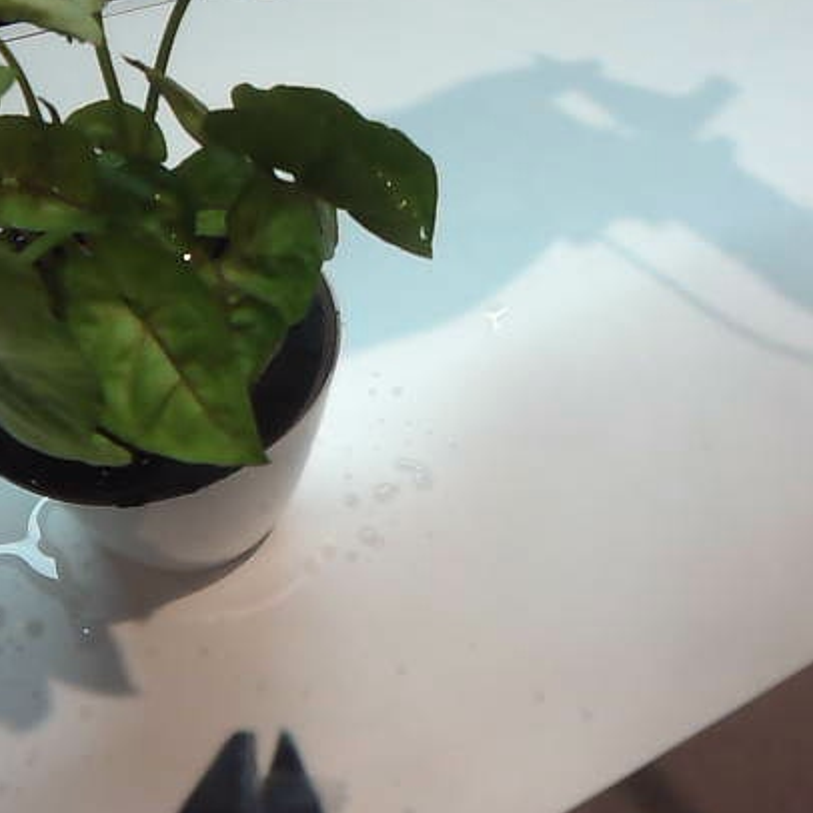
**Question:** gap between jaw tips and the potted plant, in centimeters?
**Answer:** 14.6 cm.

